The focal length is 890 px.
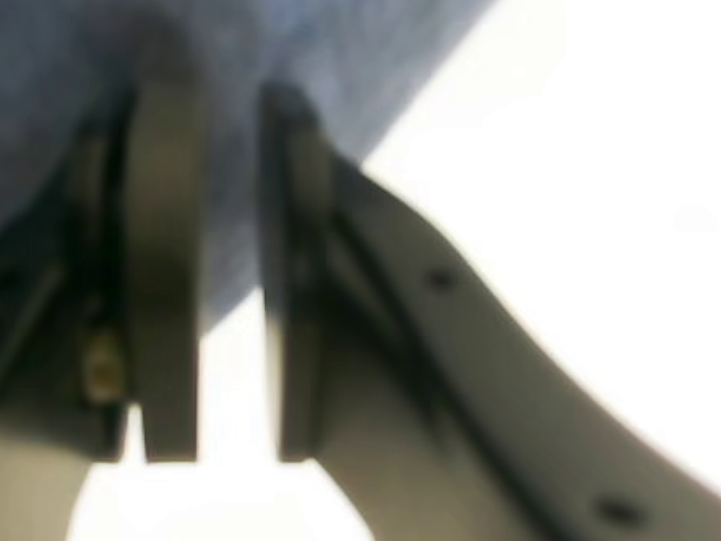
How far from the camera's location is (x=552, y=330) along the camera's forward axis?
0.185 meters

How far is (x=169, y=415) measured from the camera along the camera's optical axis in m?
0.098

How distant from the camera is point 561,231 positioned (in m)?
0.182

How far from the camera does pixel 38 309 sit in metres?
0.076

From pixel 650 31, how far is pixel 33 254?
137 mm

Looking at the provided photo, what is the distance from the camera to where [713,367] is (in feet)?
0.639

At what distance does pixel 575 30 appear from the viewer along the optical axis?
0.175 metres

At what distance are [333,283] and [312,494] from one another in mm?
102

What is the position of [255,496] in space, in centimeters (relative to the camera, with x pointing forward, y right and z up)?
(17.8, -2.1, -4.4)

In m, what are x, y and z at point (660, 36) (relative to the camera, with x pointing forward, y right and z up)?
(0.179, 0.057, 0.046)

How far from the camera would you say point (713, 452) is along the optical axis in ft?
0.651

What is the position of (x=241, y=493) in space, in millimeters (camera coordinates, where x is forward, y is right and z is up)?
(177, -24, -43)

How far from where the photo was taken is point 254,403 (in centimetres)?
17.3

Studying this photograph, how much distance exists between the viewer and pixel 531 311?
0.183 metres

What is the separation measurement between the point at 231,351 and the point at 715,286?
0.320 ft
